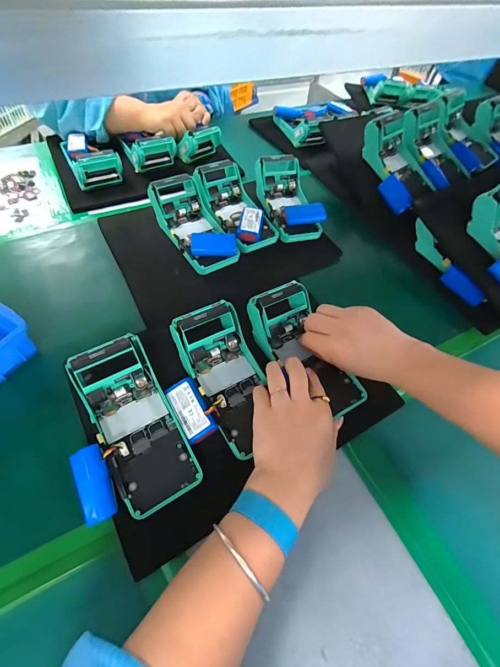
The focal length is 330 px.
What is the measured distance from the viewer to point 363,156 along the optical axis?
24.94 inches

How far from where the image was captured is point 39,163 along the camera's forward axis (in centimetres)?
66.7

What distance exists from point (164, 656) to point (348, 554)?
0.685 feet

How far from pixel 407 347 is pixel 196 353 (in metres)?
0.226

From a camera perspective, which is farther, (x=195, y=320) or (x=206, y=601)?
(x=195, y=320)

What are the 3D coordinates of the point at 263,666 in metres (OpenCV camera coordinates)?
(0.011, 0.281, 0.279)

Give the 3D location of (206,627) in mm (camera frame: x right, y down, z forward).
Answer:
(-28, 188, 212)

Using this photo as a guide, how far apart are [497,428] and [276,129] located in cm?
80.4

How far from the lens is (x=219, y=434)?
1.161 ft

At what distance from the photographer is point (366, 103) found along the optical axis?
0.940 m

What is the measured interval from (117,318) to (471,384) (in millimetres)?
422

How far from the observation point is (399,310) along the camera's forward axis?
0.540 m

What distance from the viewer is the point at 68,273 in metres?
0.497

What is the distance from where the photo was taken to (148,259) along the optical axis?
0.512 m

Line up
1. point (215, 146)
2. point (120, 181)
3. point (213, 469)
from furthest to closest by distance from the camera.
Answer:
point (215, 146)
point (120, 181)
point (213, 469)

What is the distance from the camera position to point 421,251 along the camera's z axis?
572 millimetres

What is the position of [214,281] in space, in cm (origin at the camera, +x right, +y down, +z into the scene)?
(-5.4, -7.8, 49.8)

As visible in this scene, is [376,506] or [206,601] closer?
[206,601]

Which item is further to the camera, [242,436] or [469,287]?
[469,287]

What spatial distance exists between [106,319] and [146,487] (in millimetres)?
240

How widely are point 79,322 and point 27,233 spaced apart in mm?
223

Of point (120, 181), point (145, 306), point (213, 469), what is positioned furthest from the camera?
point (120, 181)

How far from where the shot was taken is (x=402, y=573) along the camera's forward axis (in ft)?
1.083
